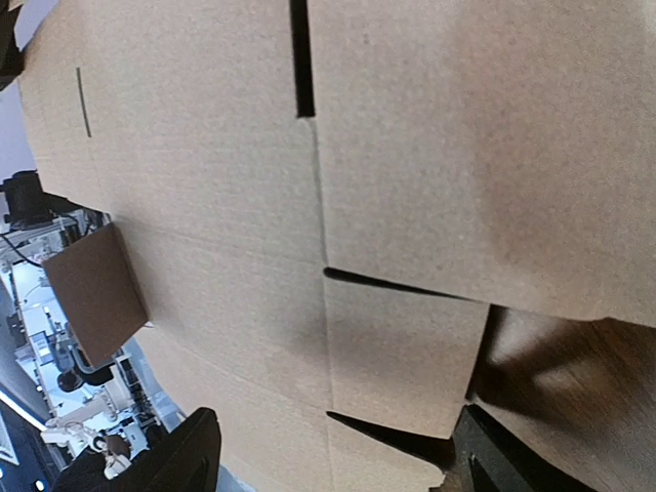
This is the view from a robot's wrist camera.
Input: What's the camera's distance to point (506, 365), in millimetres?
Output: It's about 90 mm away.
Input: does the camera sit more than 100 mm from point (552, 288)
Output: Nope.
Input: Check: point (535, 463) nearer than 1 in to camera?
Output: Nope.
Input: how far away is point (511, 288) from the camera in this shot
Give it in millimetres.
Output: I'd estimate 72 mm.
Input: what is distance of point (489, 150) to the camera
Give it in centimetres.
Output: About 6 cm from the camera.
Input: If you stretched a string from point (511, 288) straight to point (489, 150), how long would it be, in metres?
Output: Around 0.03 m.
